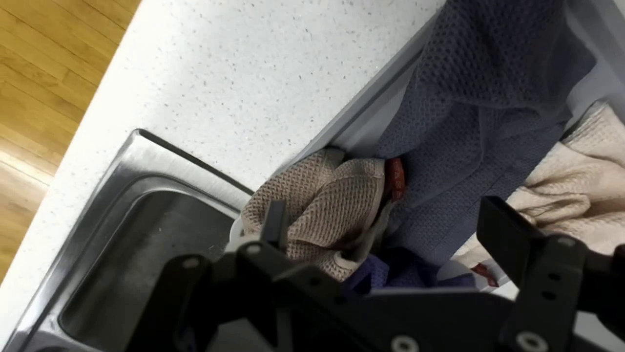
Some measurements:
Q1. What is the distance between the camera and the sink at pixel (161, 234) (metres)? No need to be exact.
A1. 0.44 metres

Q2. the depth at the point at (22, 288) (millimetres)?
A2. 469 millimetres

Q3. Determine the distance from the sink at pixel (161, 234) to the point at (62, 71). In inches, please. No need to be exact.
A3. 43 inches

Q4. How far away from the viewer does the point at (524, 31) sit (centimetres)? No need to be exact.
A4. 23 centimetres

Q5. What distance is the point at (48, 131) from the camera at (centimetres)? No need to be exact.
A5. 131 centimetres

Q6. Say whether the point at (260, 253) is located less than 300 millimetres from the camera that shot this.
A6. yes

